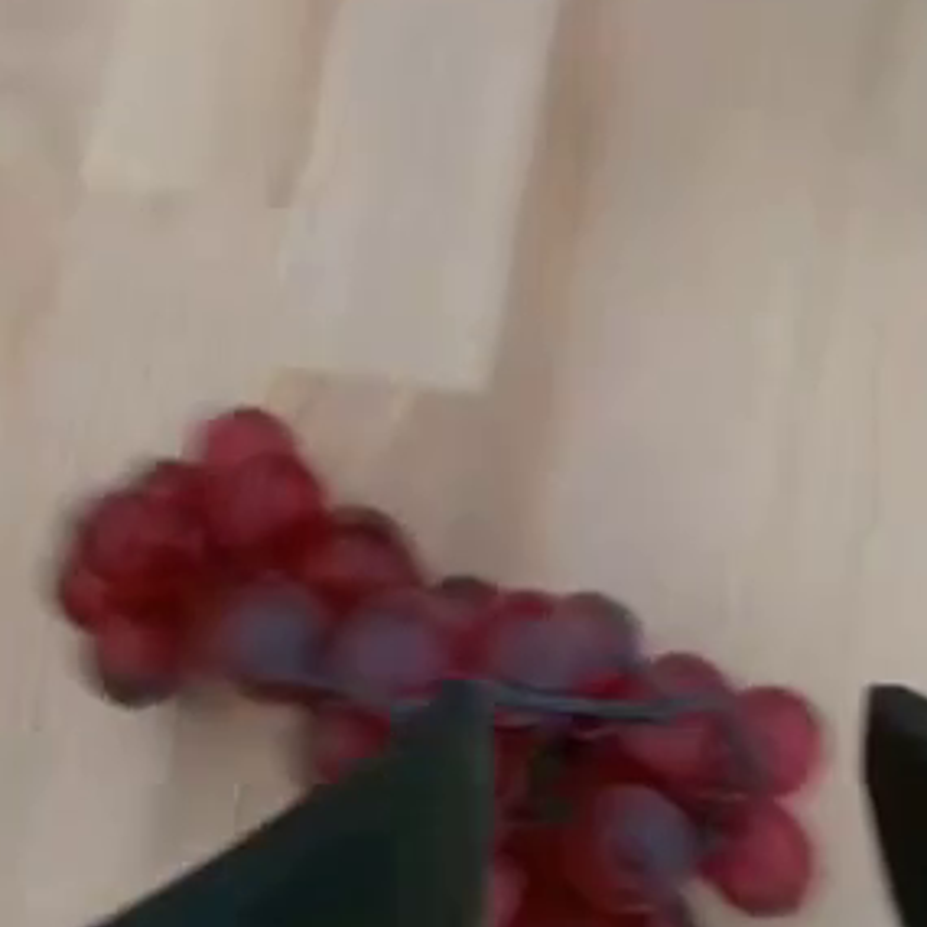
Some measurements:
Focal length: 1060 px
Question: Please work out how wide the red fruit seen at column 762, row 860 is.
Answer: 0.6 inches

